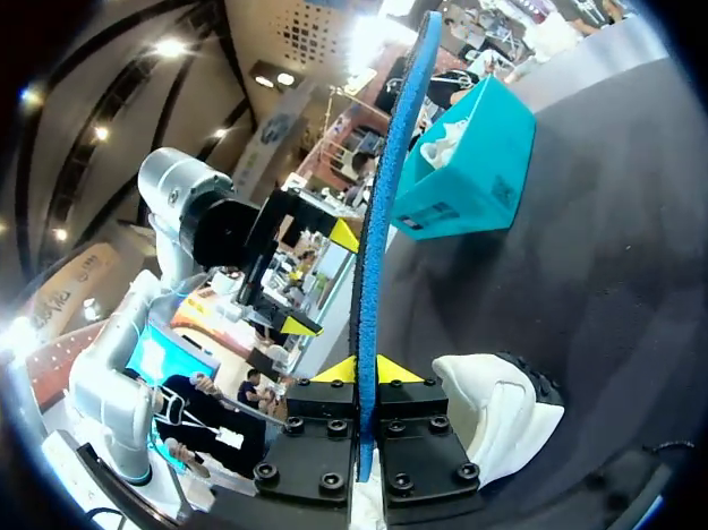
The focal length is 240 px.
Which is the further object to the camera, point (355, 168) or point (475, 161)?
point (355, 168)

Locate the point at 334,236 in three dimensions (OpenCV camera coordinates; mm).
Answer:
(-18, -26, 215)

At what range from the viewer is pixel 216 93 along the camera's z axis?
4288 mm

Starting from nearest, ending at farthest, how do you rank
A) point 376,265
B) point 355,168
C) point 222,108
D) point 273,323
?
point 376,265, point 273,323, point 355,168, point 222,108

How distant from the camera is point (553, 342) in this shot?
6.32 inches

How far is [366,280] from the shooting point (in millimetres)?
72

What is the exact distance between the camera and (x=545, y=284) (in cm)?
20.3

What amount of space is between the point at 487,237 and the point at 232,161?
7.329 meters

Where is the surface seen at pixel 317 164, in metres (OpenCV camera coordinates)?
(-1.056, -2.851, 6.331)

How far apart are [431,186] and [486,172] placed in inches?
3.62

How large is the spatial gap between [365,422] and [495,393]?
9.6 centimetres

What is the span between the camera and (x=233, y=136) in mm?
5611

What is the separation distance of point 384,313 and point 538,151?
1.671 ft

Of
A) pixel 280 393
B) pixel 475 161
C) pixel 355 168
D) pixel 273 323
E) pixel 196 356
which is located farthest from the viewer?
pixel 355 168

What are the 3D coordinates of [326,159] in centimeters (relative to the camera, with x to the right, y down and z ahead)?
(-79.6, -299.5, 626.6)

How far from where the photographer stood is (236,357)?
389.6cm

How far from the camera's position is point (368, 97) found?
5077mm

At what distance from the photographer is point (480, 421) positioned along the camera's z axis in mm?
110

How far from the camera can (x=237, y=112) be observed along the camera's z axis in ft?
17.386

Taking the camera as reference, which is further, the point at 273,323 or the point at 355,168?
the point at 355,168

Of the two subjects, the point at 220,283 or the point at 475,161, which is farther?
the point at 220,283

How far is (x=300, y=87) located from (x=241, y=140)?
2.261 meters

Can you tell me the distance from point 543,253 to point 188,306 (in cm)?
546.8
